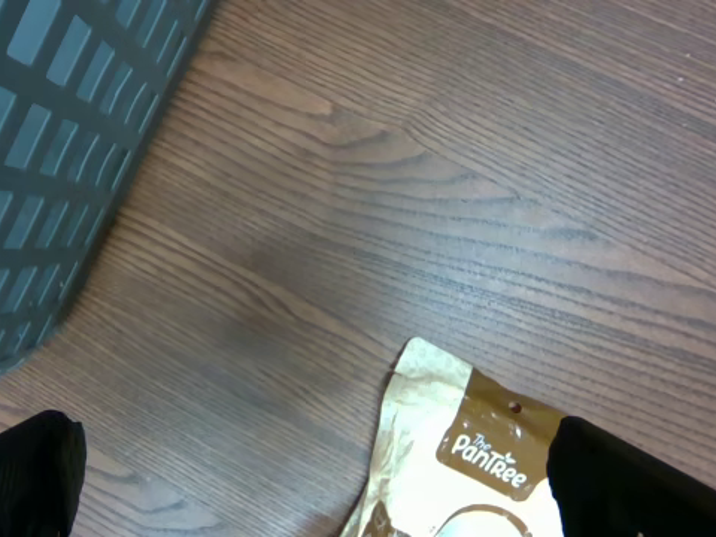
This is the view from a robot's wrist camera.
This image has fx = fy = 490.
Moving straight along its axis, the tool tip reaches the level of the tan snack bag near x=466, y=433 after 14.8 cm.
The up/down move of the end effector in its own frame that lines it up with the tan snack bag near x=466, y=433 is 14.4 cm down.
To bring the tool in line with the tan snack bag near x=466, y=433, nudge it right.
